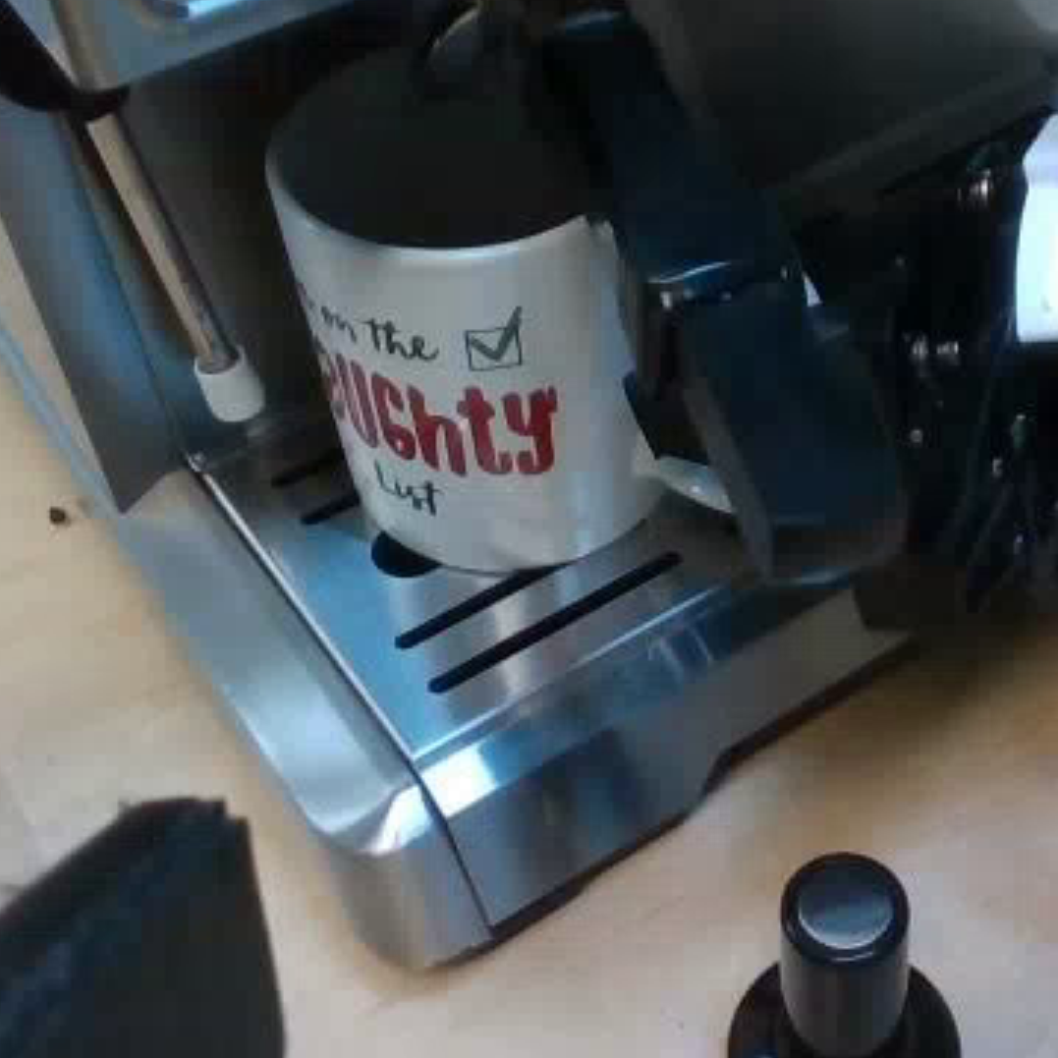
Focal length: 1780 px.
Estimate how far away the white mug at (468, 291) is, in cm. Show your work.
True span ~ 11.5 cm
Endpoints: (398, 47), (546, 563)
Span in pixels = sqrt((546 - 398)**2 + (563 - 47)**2) = 537 px
Distance from the camera = focal length * true span / span in pixels = 1780 * 11.5 / 537 = 38.1 cm
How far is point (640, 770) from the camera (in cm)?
39.6
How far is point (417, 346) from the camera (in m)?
0.357
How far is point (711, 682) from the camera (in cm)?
39.6
